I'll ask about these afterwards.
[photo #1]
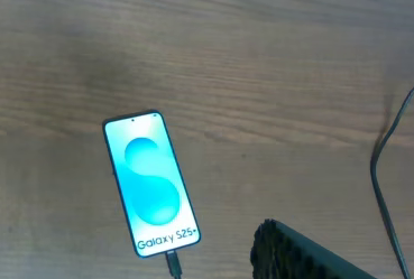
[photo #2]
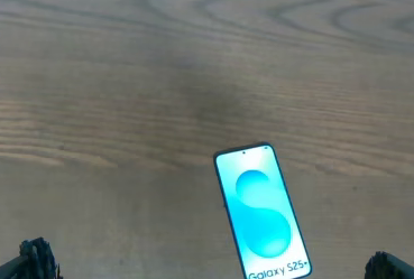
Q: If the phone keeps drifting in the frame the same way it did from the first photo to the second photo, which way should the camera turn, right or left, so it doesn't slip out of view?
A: right
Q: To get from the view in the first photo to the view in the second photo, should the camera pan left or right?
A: left
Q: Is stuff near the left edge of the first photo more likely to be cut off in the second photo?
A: no
